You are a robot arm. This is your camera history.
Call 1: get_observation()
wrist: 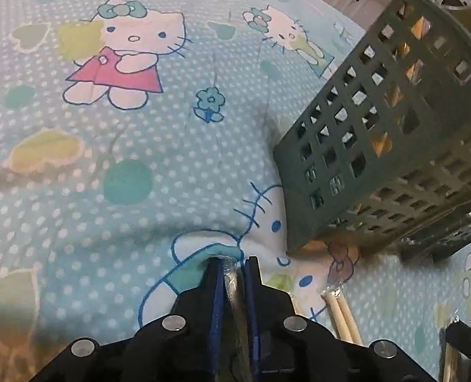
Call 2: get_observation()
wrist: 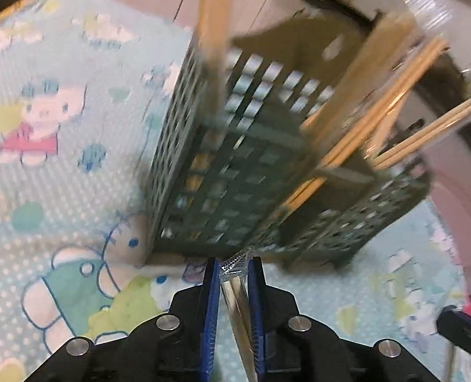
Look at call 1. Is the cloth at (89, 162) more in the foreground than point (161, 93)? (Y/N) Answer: Y
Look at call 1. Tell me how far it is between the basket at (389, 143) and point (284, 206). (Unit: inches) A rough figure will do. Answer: 3 inches
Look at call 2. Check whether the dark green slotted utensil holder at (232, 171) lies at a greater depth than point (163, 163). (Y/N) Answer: N
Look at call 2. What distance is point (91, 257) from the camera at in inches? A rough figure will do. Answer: 6 inches
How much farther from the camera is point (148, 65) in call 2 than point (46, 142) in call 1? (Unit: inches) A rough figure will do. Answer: 9 inches
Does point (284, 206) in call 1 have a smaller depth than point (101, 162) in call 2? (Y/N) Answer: Y
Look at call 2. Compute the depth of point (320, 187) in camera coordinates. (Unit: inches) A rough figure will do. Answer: 7 inches
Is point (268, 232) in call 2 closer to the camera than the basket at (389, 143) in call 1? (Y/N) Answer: N
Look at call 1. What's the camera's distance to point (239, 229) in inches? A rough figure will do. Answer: 5 inches
